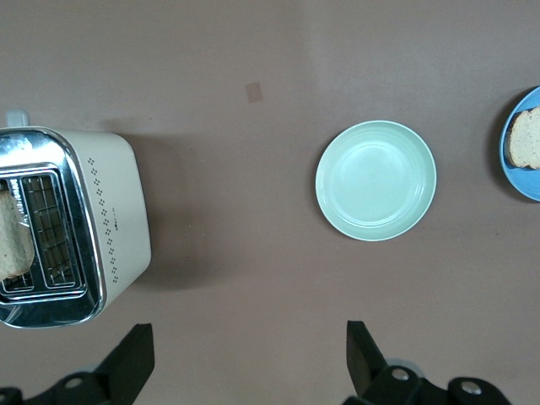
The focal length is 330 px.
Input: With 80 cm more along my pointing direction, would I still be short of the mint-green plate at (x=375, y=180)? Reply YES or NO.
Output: NO
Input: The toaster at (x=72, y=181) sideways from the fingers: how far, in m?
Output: left: 0.224
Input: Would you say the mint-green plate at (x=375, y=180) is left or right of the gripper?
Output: right
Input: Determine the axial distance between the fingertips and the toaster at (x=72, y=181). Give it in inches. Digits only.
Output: 8.7
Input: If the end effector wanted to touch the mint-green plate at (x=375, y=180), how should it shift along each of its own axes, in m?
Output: right: 0.184, then up: 0.070, then forward: 0.395
